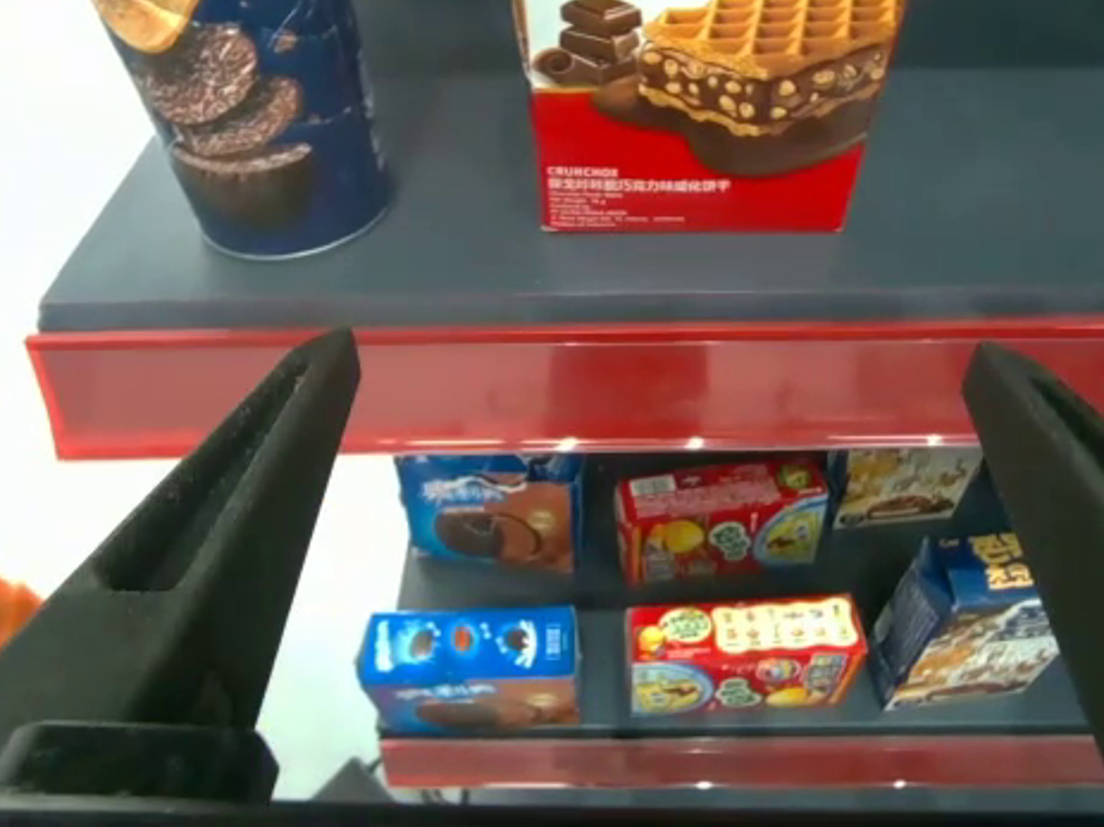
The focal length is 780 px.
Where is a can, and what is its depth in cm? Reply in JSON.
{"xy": [234, 39], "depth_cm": 20.3}
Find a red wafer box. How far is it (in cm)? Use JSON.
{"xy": [749, 651], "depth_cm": 50.0}
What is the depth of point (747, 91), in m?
0.219
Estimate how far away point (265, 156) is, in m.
0.230
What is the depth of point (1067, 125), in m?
0.291
